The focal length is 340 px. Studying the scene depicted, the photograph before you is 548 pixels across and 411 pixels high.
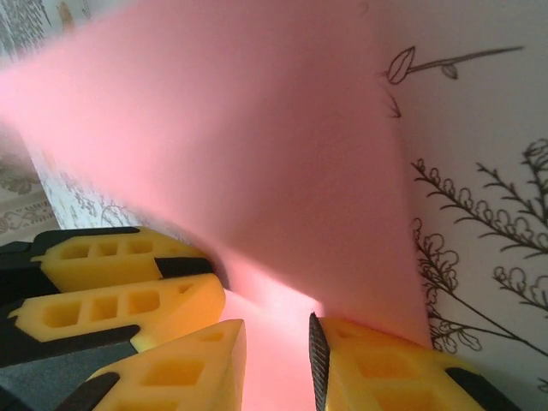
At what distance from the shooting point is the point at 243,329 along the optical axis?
0.282ft

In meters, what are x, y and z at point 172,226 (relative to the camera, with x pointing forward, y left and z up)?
(0.158, 0.049, -0.010)

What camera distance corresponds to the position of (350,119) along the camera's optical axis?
0.065 m

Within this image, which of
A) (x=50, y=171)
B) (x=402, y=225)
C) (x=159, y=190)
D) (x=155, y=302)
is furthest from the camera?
(x=50, y=171)

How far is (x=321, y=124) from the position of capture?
7.1cm

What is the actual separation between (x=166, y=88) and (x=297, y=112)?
0.194 ft

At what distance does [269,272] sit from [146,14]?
0.092 metres

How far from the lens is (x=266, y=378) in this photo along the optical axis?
14.1cm

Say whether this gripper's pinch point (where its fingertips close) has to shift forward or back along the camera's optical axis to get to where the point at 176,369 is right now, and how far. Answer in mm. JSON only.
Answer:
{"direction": "back", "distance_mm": 23}

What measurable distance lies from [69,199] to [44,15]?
0.703 feet

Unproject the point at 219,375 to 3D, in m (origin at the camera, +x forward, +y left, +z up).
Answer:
(0.061, 0.011, -0.031)

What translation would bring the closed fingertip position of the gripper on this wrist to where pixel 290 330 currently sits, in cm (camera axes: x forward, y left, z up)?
(1.8, -0.4, -0.6)

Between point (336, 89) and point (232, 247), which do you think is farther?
point (232, 247)

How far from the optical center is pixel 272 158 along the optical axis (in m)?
0.087

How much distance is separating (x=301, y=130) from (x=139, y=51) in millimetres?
79

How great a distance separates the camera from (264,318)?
12.3cm

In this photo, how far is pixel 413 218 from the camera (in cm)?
6.3

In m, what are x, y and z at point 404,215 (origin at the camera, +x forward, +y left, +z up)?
(0.064, -0.025, -0.002)

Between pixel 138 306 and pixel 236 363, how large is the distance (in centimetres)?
5.4

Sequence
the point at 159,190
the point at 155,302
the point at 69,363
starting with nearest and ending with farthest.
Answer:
the point at 69,363, the point at 155,302, the point at 159,190

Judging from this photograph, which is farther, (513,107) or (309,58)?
(309,58)

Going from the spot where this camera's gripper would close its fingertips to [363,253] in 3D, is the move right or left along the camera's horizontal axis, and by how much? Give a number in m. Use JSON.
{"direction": "right", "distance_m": 0.018}

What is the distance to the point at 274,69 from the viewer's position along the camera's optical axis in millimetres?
75

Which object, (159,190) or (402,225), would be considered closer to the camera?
(402,225)

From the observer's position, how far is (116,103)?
15.5 cm

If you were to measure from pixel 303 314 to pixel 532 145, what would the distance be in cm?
7.6

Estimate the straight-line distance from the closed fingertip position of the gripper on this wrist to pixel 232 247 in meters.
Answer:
0.038
